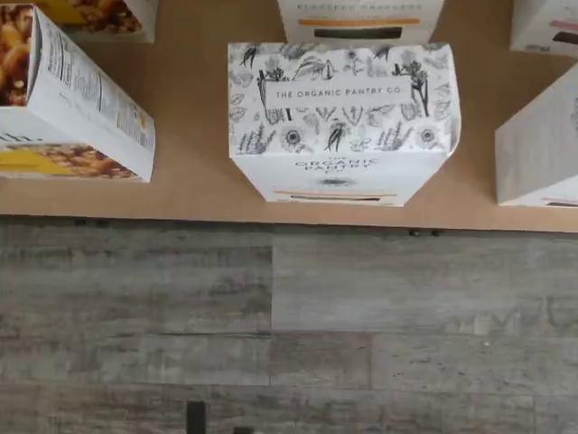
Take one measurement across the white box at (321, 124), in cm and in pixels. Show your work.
Physical size: about 12.2 cm
Edge pixels: (229, 124), (459, 125)
Apparent size = sqrt((459 - 229)^2 + (125 - 124)^2) = 230 px
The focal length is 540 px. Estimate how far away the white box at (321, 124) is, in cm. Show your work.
Distance from the camera = focal length * physical size / apparent size = 540 * 12.2 / 230 = 28.6 cm
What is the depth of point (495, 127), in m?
0.467
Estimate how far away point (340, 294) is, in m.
0.533
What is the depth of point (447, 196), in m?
0.464
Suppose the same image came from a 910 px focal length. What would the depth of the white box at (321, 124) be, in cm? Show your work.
Distance from the camera = focal length * physical size / apparent size = 910 * 12.2 / 230 = 48.3 cm
